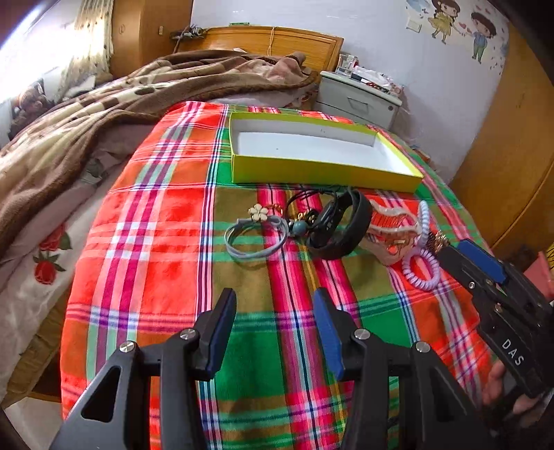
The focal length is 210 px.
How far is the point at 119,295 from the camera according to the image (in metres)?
0.121

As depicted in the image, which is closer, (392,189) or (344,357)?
(344,357)

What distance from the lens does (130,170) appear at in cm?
20.9

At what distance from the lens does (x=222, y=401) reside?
95 millimetres

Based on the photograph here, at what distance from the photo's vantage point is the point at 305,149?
29.1 cm

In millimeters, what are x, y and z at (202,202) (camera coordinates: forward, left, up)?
(192, 68, 34)

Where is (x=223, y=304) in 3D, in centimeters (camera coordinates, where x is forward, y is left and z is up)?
(10.2, 2.6, -3.3)

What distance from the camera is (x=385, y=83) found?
785 millimetres

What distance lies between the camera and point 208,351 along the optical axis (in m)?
0.070

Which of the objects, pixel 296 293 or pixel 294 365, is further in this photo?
pixel 296 293

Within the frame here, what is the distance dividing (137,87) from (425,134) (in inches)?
63.19

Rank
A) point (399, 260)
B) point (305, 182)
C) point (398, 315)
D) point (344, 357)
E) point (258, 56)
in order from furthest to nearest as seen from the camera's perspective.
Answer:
point (258, 56) > point (305, 182) > point (399, 260) > point (398, 315) > point (344, 357)

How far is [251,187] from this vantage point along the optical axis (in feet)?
0.712

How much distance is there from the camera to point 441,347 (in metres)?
0.129

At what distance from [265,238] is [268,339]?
0.084 metres

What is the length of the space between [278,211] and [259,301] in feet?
0.307

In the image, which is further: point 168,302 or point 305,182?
point 305,182

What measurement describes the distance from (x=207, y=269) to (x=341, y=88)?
1.012 metres

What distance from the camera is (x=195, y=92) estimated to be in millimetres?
462

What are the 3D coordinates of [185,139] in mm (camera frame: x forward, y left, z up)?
(268, 129, 143)

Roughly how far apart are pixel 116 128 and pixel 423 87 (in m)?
1.545

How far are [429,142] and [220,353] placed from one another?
1.571m

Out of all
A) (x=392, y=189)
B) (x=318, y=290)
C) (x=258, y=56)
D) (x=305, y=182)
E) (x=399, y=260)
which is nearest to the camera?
(x=318, y=290)
